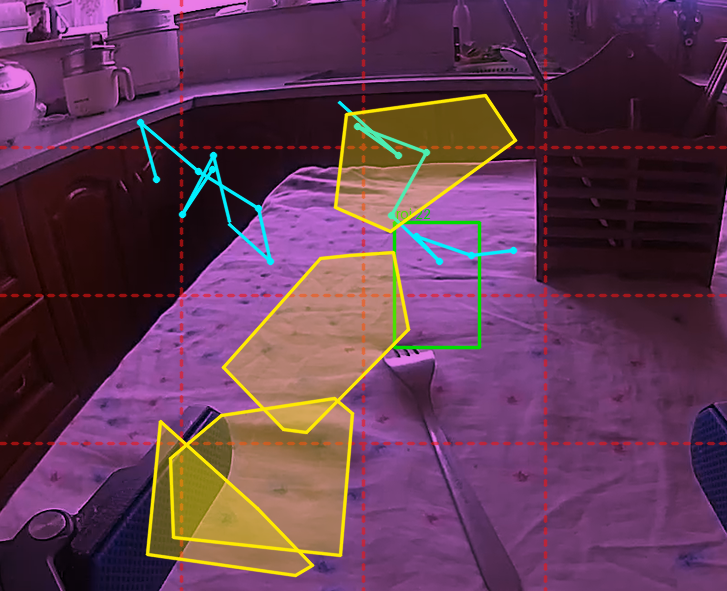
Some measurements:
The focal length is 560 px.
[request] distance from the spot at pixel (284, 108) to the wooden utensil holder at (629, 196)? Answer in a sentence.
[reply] Between the spot at pixel (284, 108) and the wooden utensil holder at (629, 196), the distance is 125 cm.
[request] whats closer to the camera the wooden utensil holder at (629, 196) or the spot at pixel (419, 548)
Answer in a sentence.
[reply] Of the wooden utensil holder at (629, 196) and the spot at pixel (419, 548), nearest the camera position is the spot at pixel (419, 548).
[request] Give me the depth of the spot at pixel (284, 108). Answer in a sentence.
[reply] The spot at pixel (284, 108) sits 146 cm from the camera.
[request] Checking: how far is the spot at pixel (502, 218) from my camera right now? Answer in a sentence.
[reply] From the look of it, the spot at pixel (502, 218) is 54 cm from the camera.
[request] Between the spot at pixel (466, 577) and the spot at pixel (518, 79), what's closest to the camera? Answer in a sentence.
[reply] The spot at pixel (466, 577) and the spot at pixel (518, 79) differ in depth, and the closer of them is the spot at pixel (466, 577).
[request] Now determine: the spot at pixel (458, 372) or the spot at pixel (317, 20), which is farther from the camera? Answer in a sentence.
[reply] Between the spot at pixel (458, 372) and the spot at pixel (317, 20), the one lying at greater depth is the spot at pixel (317, 20).
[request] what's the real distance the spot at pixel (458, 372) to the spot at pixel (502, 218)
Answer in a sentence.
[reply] The 3D distance between the spot at pixel (458, 372) and the spot at pixel (502, 218) comes to 26 cm.
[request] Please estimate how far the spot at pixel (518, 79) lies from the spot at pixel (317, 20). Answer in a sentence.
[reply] Measured point to point, the spot at pixel (518, 79) and the spot at pixel (317, 20) are 91 cm apart.
